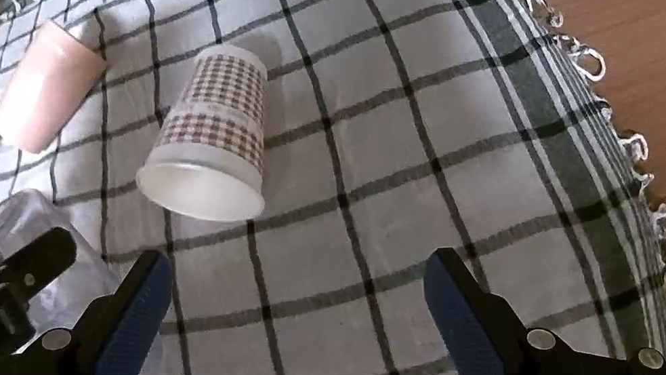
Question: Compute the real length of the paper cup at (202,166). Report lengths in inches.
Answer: 4.1 in

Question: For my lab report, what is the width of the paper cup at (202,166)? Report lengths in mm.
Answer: 58 mm

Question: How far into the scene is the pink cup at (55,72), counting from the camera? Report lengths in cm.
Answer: 29.8 cm

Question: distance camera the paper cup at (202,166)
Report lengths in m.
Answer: 0.200 m

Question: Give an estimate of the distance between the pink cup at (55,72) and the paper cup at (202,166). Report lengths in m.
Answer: 0.193 m

